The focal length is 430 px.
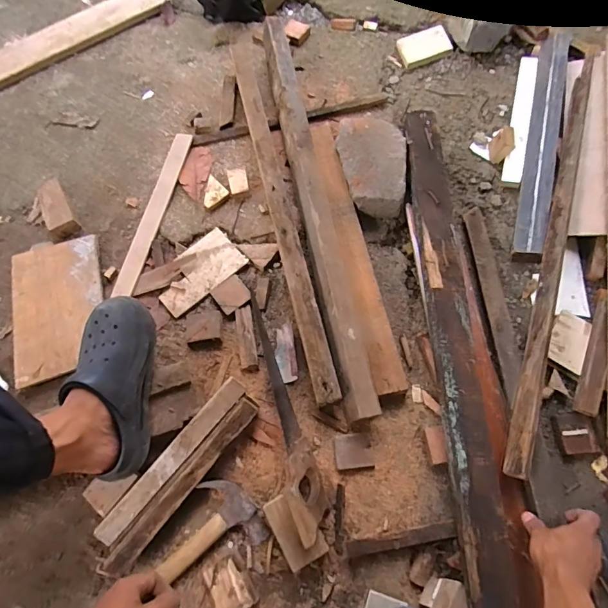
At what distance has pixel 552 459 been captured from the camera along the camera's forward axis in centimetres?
66.1

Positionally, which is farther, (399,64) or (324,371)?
(399,64)

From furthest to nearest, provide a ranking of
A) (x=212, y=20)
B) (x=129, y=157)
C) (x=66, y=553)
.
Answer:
(x=212, y=20)
(x=129, y=157)
(x=66, y=553)

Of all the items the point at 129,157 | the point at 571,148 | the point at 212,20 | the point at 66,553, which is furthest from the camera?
the point at 212,20

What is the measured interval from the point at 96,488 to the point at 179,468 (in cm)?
15.1

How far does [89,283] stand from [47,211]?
19.3 centimetres

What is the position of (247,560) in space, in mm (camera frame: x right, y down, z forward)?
(-86, 389, 656)

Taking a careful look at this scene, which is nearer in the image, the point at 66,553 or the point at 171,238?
the point at 66,553

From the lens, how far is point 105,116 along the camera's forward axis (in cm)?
100.4

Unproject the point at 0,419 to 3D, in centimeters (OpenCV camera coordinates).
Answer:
(-34.5, 13.1, 49.2)

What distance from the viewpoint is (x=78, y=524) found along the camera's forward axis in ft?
2.287

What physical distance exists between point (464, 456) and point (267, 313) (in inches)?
16.20

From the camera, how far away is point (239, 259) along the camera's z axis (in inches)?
33.46

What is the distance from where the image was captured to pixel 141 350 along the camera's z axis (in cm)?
66.7

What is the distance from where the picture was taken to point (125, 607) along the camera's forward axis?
1.387 ft

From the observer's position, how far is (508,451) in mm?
630

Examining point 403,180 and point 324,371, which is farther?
point 403,180

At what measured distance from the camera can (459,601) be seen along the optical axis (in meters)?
0.582

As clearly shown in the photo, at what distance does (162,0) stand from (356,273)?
3.056 ft

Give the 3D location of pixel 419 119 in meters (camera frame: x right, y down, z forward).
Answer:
(0.224, -0.359, 0.840)

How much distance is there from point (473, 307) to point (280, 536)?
1.567 ft

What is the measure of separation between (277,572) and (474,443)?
0.351m

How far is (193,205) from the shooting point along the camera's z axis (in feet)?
2.946
